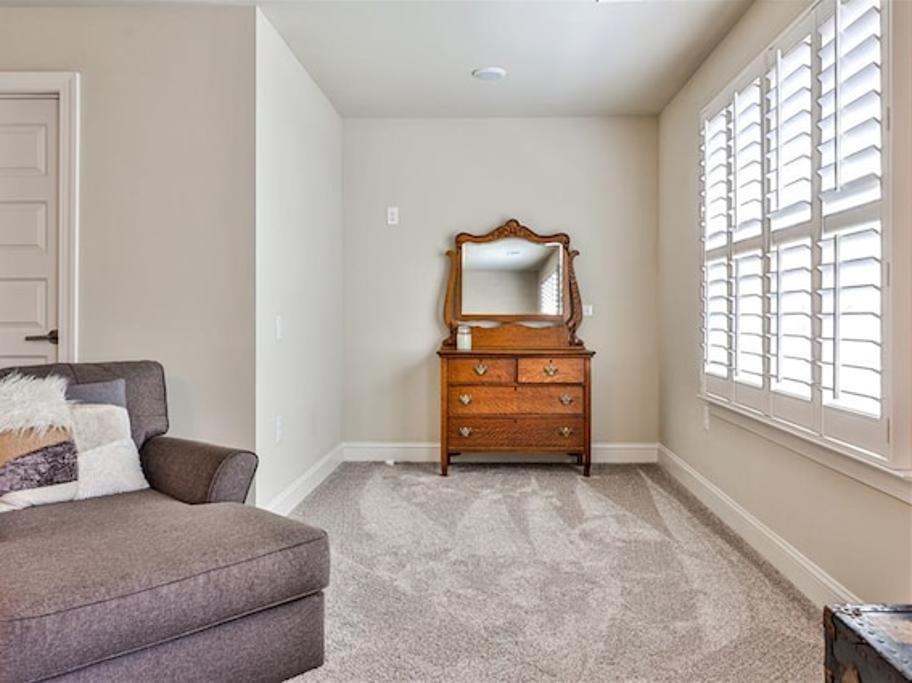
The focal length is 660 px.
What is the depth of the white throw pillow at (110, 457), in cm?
217.0
